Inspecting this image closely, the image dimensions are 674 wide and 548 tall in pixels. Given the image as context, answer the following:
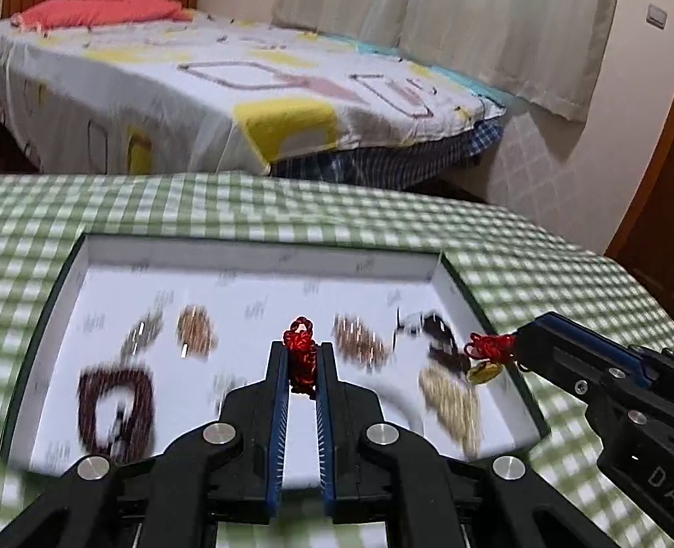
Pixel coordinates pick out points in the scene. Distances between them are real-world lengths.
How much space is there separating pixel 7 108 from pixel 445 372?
1686 mm

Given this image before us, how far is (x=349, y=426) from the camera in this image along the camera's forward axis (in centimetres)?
8.5

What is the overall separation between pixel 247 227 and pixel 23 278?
22.1 centimetres

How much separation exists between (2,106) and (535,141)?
2248 mm

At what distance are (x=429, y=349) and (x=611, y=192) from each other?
1628 mm

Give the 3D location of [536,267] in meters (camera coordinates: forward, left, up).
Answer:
(0.495, -0.267, 0.007)

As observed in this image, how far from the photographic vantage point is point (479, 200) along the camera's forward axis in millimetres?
1807

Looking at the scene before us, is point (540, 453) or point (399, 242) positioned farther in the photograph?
point (399, 242)

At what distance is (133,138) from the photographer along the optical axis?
627 mm

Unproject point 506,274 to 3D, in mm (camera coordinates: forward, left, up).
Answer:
(458, -204, -2)

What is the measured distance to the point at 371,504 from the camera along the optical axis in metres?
0.067

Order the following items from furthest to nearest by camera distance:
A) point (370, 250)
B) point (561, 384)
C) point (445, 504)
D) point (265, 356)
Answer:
point (370, 250)
point (265, 356)
point (561, 384)
point (445, 504)

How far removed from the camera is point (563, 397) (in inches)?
12.29

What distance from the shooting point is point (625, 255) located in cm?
149.3

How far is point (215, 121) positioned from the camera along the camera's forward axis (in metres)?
0.515

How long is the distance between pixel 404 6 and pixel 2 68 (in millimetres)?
1776

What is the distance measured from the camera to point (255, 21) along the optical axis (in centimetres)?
206.8

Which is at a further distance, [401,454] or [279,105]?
[279,105]

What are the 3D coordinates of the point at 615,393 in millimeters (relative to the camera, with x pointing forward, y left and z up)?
(98, -85, -37)

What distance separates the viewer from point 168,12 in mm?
1675

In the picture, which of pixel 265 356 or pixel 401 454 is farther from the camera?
pixel 265 356

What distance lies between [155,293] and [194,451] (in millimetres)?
259

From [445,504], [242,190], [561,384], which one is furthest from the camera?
[242,190]
